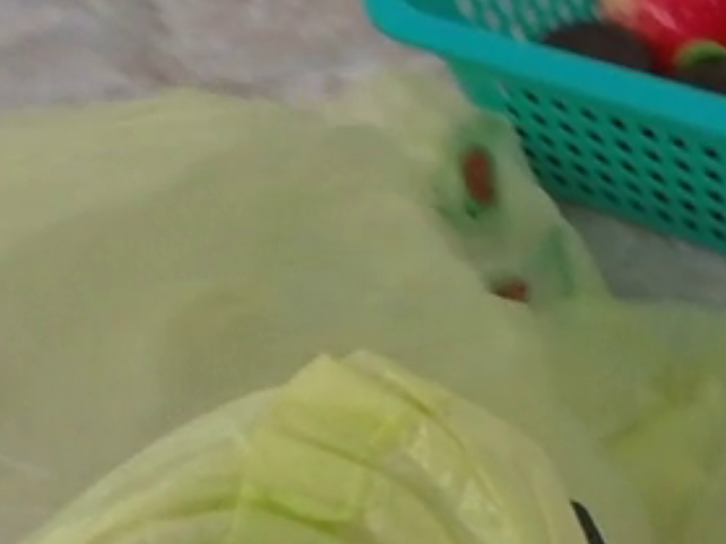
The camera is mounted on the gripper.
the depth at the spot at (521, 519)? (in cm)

Its depth is about 8.4 cm.

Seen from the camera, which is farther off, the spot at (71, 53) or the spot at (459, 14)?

The spot at (71, 53) is further away.

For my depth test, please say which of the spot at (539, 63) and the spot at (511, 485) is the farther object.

The spot at (539, 63), by depth.

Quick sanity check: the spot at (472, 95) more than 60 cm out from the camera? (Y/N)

N

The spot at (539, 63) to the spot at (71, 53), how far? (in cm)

Best guess: 30.5 cm.

